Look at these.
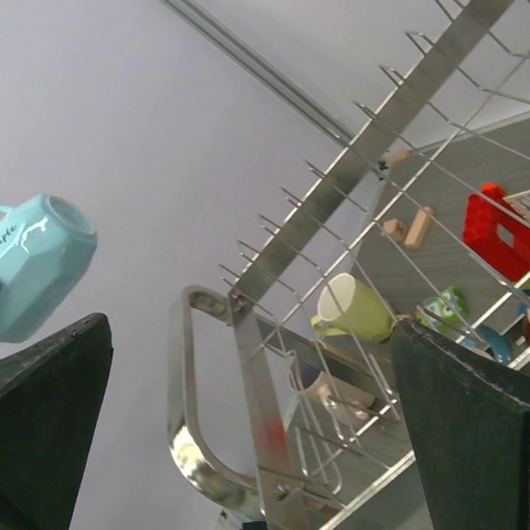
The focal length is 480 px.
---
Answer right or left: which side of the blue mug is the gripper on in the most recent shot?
Right
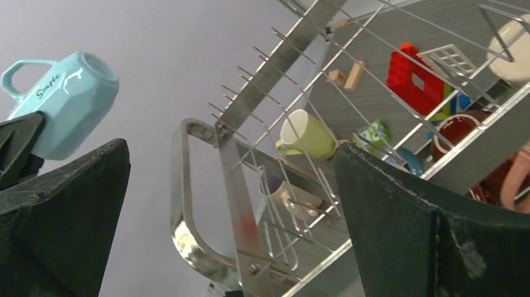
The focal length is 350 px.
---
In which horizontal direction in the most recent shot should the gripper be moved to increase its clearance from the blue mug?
Right
